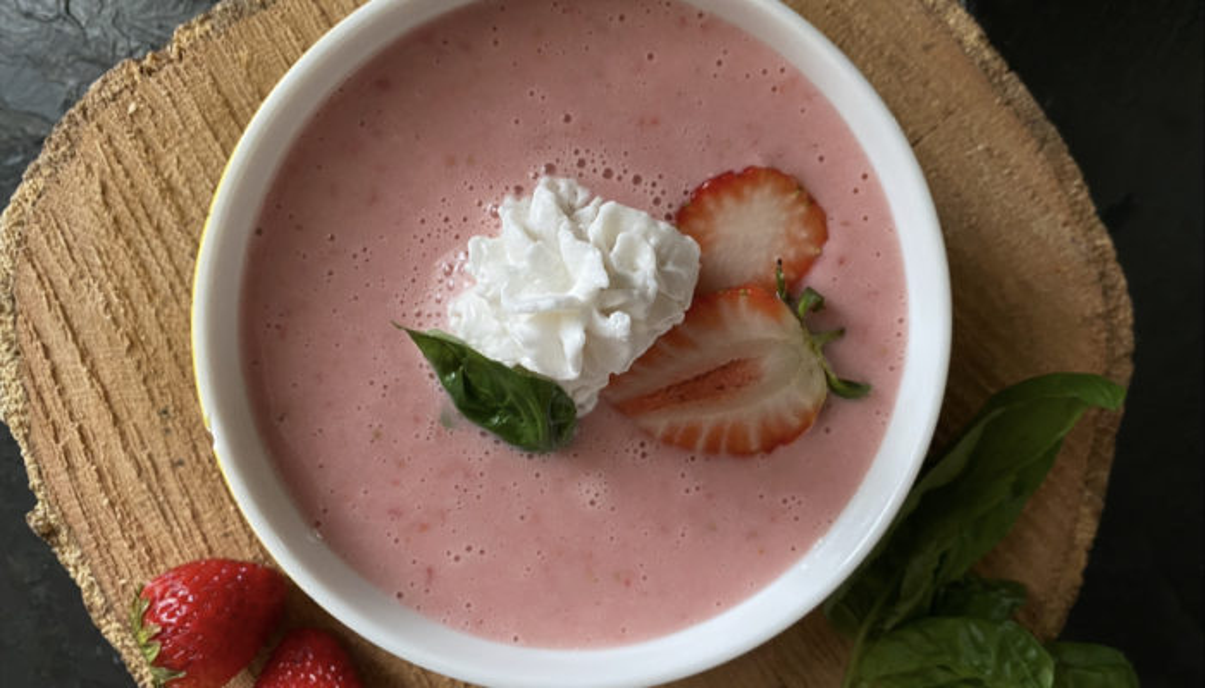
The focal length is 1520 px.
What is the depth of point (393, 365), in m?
0.29
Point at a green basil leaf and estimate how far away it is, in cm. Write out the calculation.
Position in the image: (966, 501)
Opposite edges: (846, 628), (1083, 374)
Apparent span = √((1083 − 846)² + (628 − 374)²) = 347 px
Real span ≈ 7.0 cm
Distance from the camera = focal length × real span / apparent span = 1520 × 7.0 / 347 = 30.7 cm
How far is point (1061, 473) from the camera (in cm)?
31.5
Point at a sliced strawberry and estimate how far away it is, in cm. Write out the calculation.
Position in the image: (727, 377)
Opposite edges: (613, 405), (818, 353)
Apparent span = √((818 − 613)² + (405 − 353)²) = 211 px
Real span ≈ 4.0 cm
Distance from the camera = focal length × real span / apparent span = 1520 × 4.0 / 211 = 28.8 cm
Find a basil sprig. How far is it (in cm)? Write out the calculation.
Position in the image: (500, 394)
Opposite edges: (400, 327), (572, 437)
Apparent span = √((572 − 400)² + (437 − 327)²) = 204 px
Real span ≈ 3.7 cm
Distance from the camera = focal length × real span / apparent span = 1520 × 3.7 / 204 = 27.6 cm
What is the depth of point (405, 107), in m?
0.29
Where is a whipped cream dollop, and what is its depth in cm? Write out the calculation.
Position in the image: (574, 286)
Opposite edges: (448, 310), (698, 262)
Apparent span = √((698 − 448)² + (310 − 262)²) = 255 px
Real span ≈ 4.5 cm
Distance from the camera = focal length × real span / apparent span = 1520 × 4.5 / 255 = 26.8 cm
